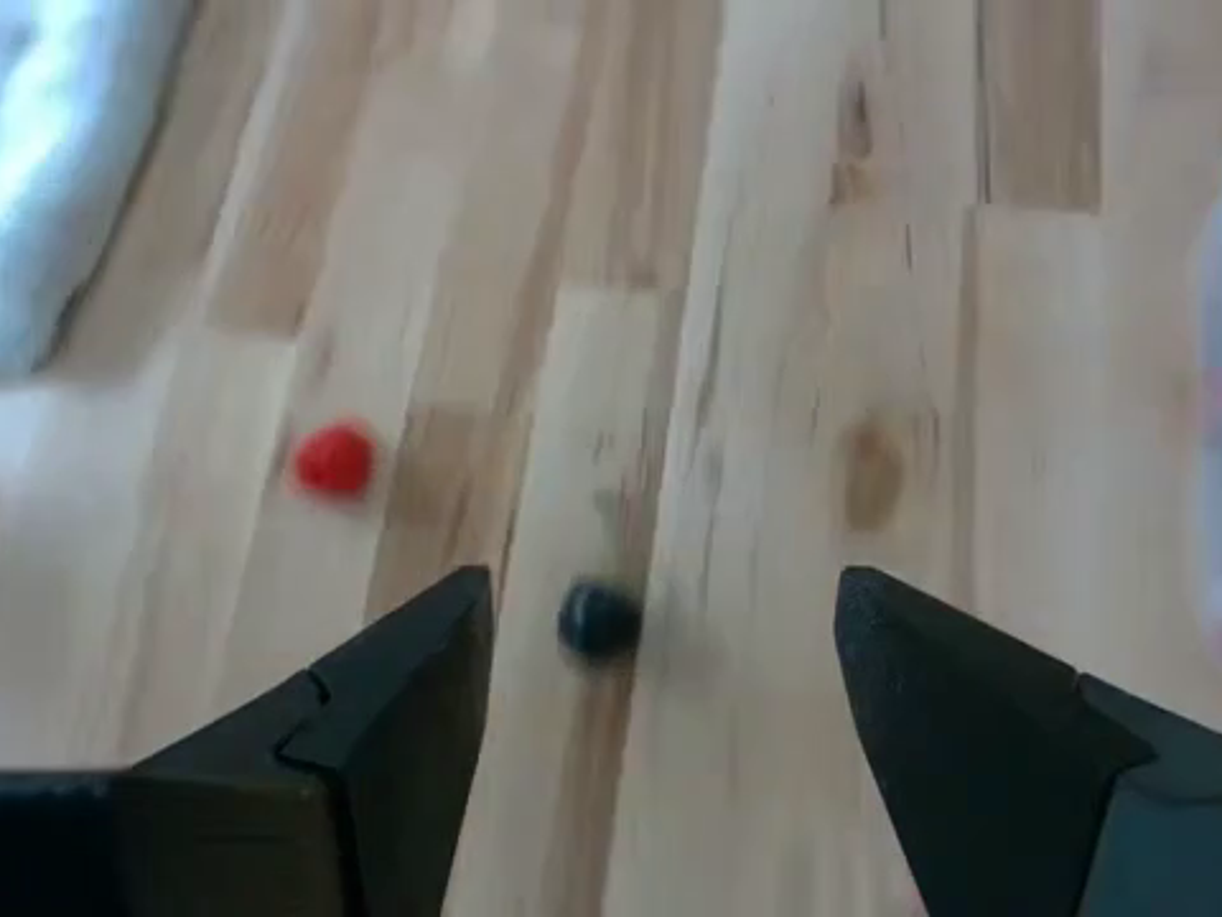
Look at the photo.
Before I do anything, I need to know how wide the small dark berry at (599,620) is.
2.5 cm.
